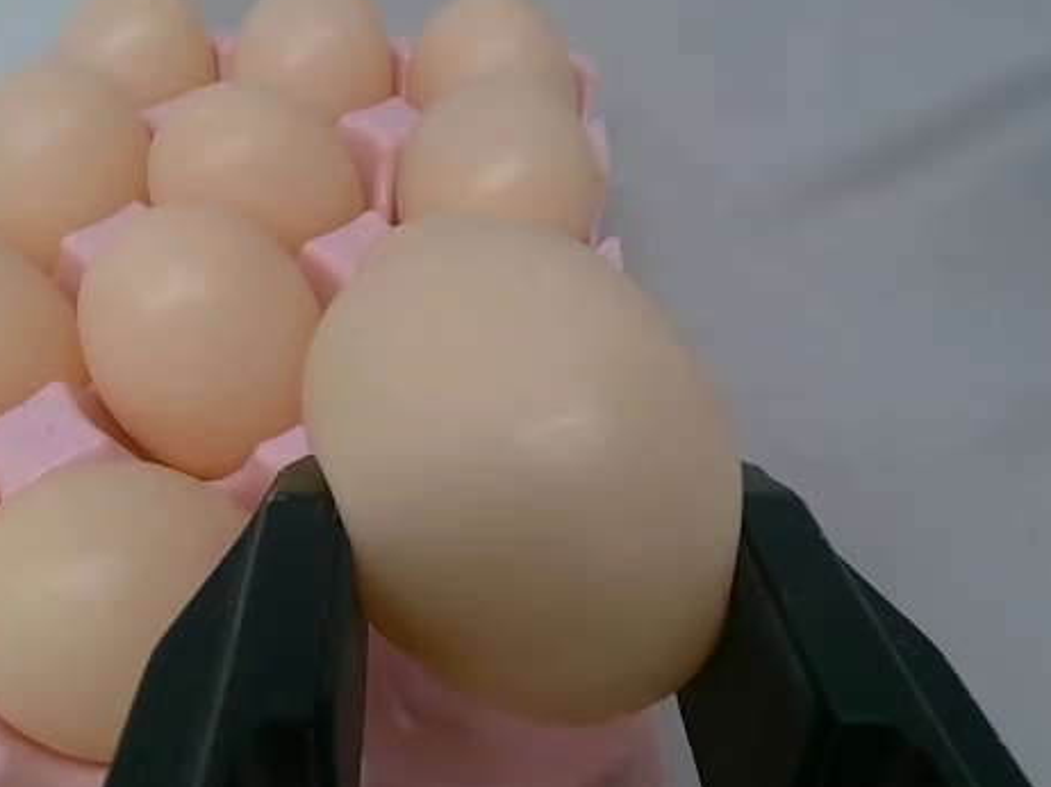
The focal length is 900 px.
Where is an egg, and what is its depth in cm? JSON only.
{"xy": [522, 440], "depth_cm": 7.0}
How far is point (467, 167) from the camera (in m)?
0.16
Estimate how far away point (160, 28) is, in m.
0.20
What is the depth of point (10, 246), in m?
0.15
